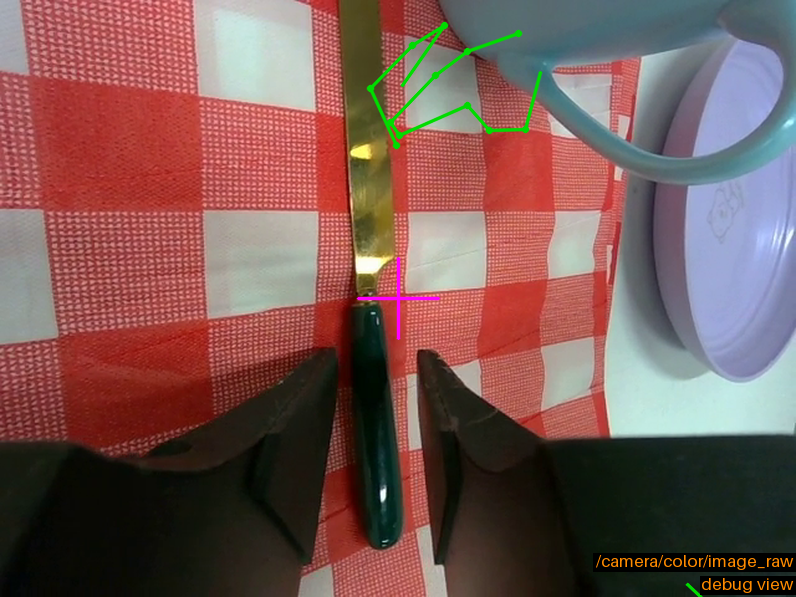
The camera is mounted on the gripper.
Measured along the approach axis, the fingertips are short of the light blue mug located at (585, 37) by 55 millimeters.
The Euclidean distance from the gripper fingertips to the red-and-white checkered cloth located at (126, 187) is 82 millimeters.
